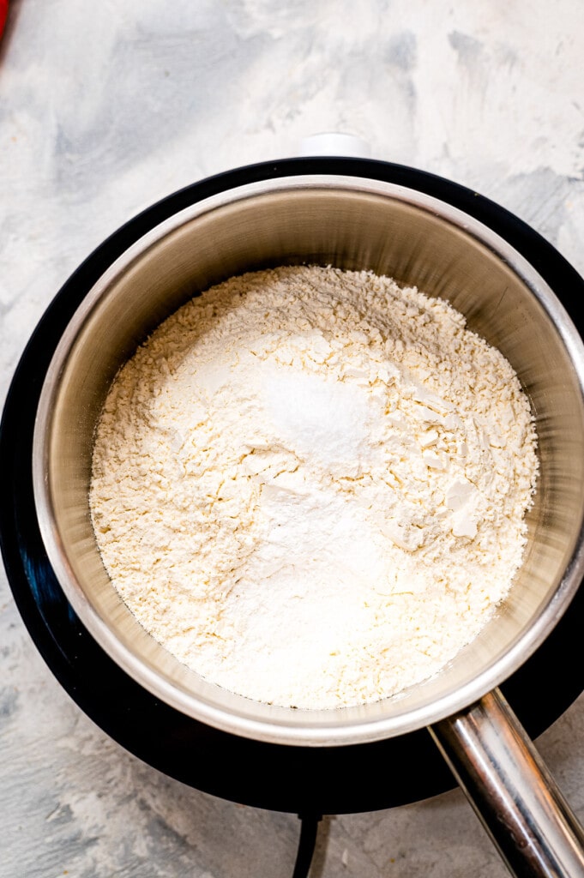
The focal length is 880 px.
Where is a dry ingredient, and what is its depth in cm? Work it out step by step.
Pixel: (312, 484)
Opposite edges: (101, 547), (530, 421)
Apparent span = sqrt((530 - 101)**2 + (547 - 421)**2) = 447 px
Real span ~ 16.0 cm
Distance from the camera = focal length * real span / apparent span = 880 * 16.0 / 447 = 31.5 cm
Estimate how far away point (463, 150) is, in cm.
38.0
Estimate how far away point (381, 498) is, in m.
0.311
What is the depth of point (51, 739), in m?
0.360
